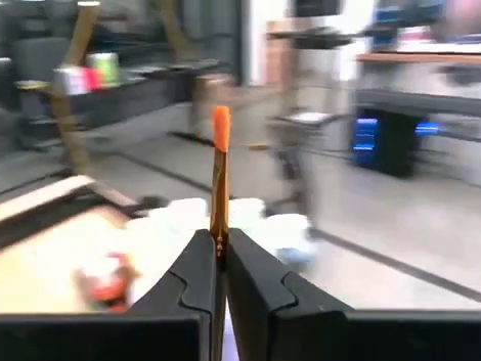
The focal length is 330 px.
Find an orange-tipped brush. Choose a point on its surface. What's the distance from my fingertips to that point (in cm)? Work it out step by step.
Where the fingertips would meet: pixel (223, 240), depth ≈ 10.9 cm
Orange-tipped brush: pixel (219, 228), depth ≈ 9.9 cm
Forward = object depth − fingertip depth = 9.9 − 10.9 = -1.0 cm
Right of the fingertips ≈ -0.2 cm
Down from the fingertips ≈ -0.5 cm
Total distance = √(forward² + right² + down²) = √((-1.0)² + (-0.2)² + (-0.5)²) = 1.1 cm
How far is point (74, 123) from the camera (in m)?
3.629
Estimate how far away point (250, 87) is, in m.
5.088
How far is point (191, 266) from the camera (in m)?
0.077
